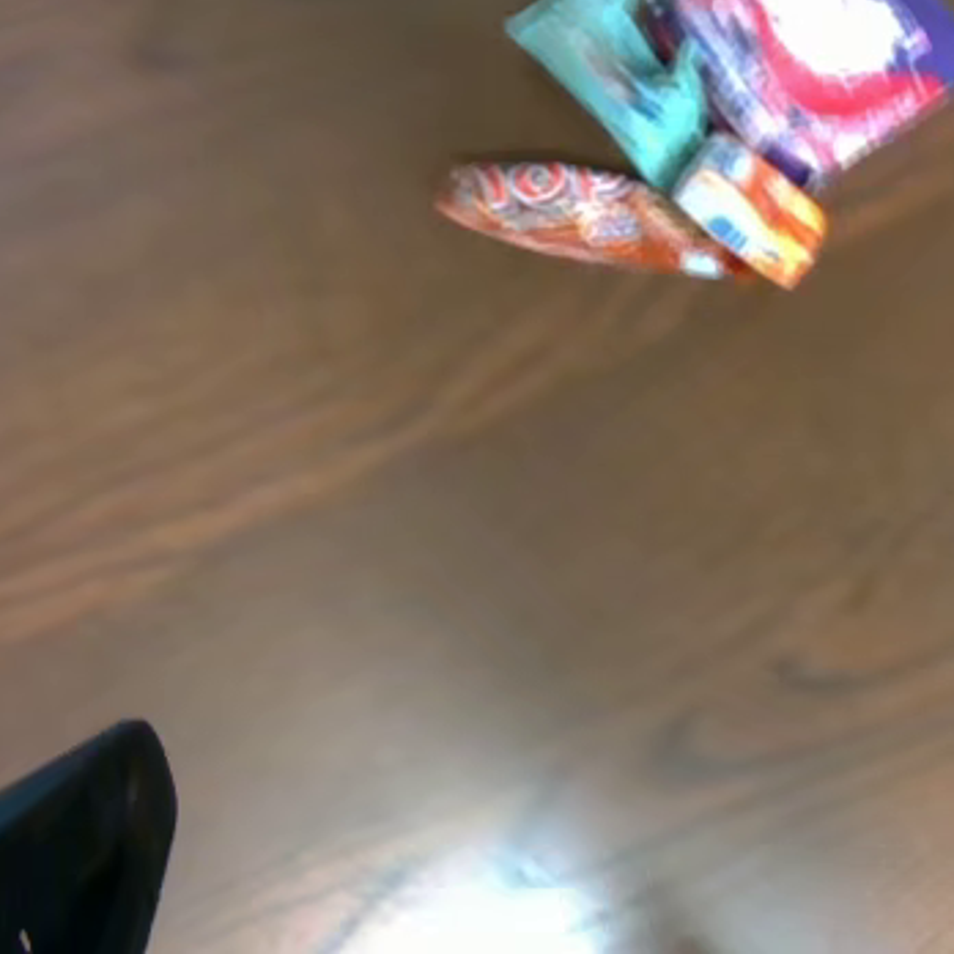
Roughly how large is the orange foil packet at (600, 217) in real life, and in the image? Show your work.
Actual size ≈ 13.8 cm
Opposite edges: (444, 190), (709, 236)
Size in pixels = √((709 − 444)² + (236 − 190)²) = 269 px
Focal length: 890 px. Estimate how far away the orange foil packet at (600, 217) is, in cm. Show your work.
Distance = focal length × actual size ÷ size in pixels = 890 × 13.8 ÷ 269 = 45.7 cm
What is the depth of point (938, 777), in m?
0.462
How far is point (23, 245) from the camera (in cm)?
46.3
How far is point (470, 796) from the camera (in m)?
0.443
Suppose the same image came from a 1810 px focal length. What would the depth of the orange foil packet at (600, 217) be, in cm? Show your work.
Distance = focal length × actual size ÷ size in pixels = 1810 × 13.8 ÷ 269 = 92.9 cm
